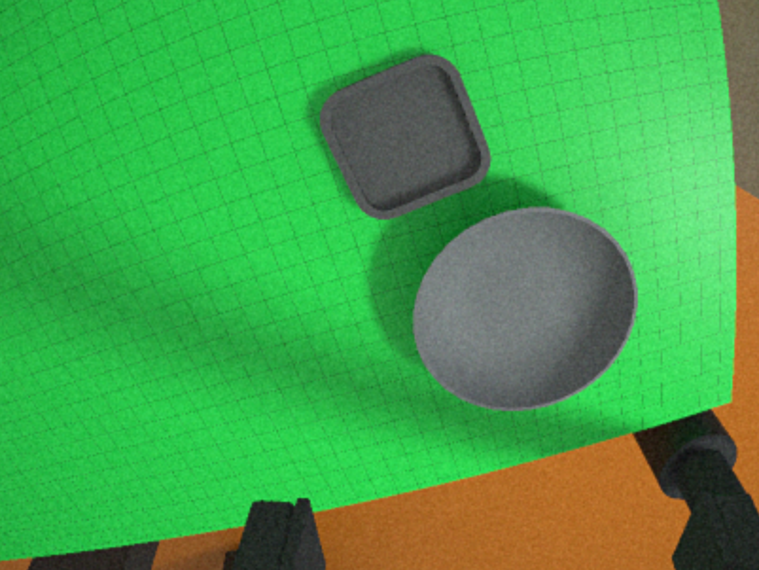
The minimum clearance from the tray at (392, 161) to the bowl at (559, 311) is 25 mm.
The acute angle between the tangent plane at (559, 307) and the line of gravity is 89 degrees.
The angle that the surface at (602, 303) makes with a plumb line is 50 degrees.
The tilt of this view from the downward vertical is 26 degrees.
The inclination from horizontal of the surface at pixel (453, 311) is 28 degrees.
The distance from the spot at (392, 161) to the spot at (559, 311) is 175 mm.
